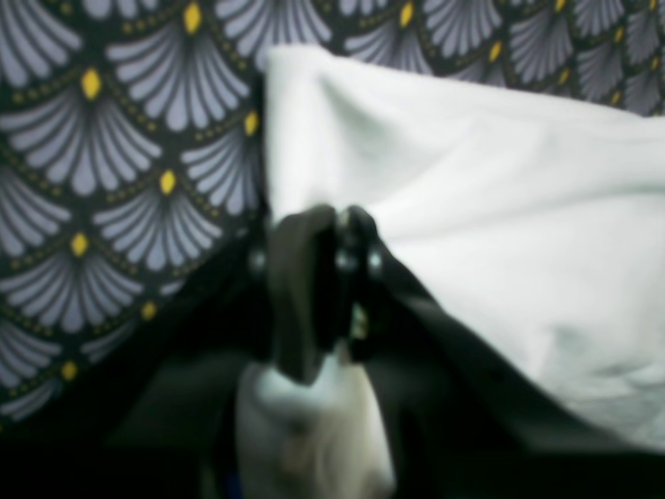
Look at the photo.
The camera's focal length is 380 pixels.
distance from camera to the point at (101, 90)? [centimeters] Answer in JSON.
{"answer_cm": 9}

Which one is deeper in the image, the point at (321, 64) or the point at (14, 46)? Answer in JSON.
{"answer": "point at (321, 64)"}

between the point at (276, 150) and the point at (467, 174) which is further from camera
Answer in JSON.
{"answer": "point at (467, 174)"}

I'd like to know the distance between the point at (467, 174) and the point at (14, 46). [centimeters] Answer in JSON.
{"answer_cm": 14}

Seen from the camera, which is farther off, the point at (138, 99) or the point at (433, 198)? Answer in JSON.
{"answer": "point at (433, 198)"}

Give an estimate of the distance between the point at (433, 198) and the point at (101, 90). [centimeters] Answer in JSON.
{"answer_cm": 11}

